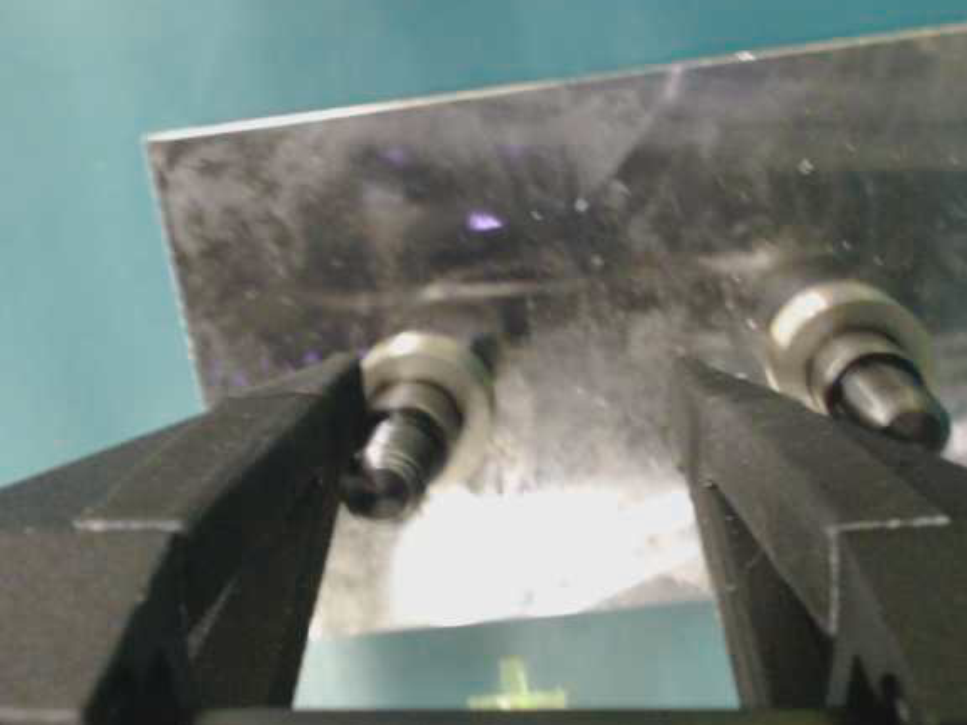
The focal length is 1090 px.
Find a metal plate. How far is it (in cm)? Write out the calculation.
Pixel: (595, 222)
Edges: (578, 80), (651, 599)
Span in the image = √((651 − 578)² + (599 − 80)²) = 524 px
Physical span ≈ 9.8 cm
Distance from the camera = focal length × physical span / span in the image = 1090 × 9.8 / 524 = 20.4 cm
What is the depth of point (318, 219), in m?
0.192
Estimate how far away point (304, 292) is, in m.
0.196
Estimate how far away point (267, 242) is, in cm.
19.4
